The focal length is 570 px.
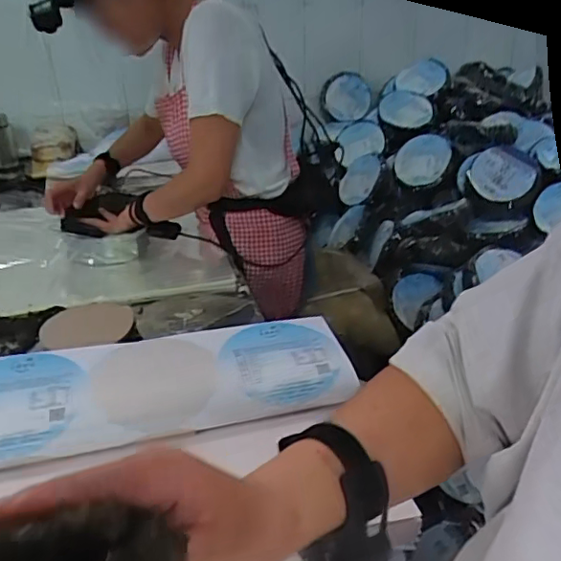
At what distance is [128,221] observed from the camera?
111.1cm

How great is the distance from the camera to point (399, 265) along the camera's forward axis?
132.1 cm

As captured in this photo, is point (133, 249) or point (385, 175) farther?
point (385, 175)

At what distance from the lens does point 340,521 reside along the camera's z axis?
1.037 ft

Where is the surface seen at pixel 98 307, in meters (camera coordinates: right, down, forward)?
(-0.318, 0.048, 0.986)

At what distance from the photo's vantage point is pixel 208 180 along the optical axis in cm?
100.4

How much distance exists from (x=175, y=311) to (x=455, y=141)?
0.870 meters

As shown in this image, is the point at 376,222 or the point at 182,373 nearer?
the point at 182,373

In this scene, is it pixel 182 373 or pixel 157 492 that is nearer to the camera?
pixel 157 492

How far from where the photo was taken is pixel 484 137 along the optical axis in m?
1.345

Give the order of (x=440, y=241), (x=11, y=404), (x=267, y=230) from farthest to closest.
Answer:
1. (x=440, y=241)
2. (x=267, y=230)
3. (x=11, y=404)

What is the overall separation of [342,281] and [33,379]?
755 mm

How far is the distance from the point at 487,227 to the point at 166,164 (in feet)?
2.733

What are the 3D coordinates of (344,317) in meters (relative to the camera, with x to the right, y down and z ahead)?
(0.137, 0.080, 1.222)

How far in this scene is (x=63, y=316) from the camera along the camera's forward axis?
0.969m

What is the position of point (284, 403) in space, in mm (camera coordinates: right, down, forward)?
(5, 152, 701)

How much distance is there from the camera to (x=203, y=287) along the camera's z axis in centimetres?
103.5

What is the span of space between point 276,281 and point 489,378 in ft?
2.599

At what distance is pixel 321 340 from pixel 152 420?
0.812 feet

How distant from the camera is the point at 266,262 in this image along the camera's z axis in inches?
43.27

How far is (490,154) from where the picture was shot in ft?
4.308

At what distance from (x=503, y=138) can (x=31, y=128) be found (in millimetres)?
1332

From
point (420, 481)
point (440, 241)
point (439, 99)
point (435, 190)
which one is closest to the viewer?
point (420, 481)
